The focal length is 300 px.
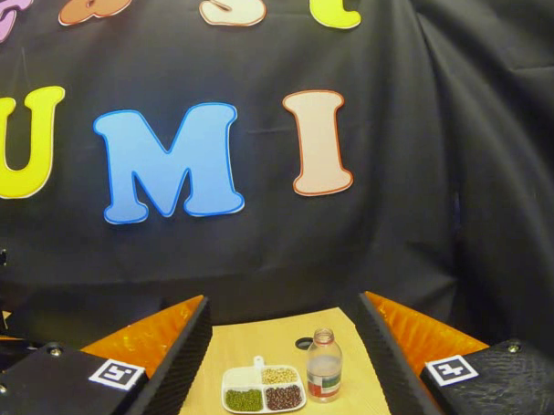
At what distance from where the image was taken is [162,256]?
0.665 m

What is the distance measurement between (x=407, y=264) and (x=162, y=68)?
0.880 m

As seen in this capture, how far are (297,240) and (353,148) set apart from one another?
1.018 feet

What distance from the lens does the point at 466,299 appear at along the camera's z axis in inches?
28.09

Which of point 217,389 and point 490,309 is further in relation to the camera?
point 490,309

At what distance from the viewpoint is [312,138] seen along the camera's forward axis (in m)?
0.707

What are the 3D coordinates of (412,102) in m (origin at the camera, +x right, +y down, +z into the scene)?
(0.384, -0.325, 0.708)

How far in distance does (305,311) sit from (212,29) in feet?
2.934

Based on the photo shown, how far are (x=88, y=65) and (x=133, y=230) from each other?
0.483 metres

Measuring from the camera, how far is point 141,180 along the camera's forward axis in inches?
24.60

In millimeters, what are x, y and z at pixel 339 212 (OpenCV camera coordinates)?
(166, 18, 759)

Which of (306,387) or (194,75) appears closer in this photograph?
(306,387)

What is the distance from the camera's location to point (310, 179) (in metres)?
0.725

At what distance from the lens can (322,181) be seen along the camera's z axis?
2.403ft

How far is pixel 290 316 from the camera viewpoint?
2.483 ft

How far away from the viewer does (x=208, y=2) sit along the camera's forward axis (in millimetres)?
578
